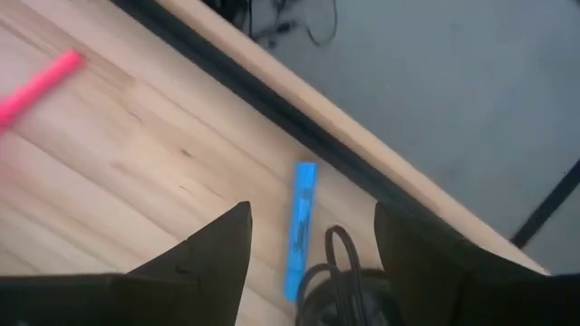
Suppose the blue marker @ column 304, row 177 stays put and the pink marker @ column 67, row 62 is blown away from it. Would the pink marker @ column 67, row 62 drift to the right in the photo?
no
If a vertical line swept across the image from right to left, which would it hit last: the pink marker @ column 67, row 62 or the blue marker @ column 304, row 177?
the pink marker
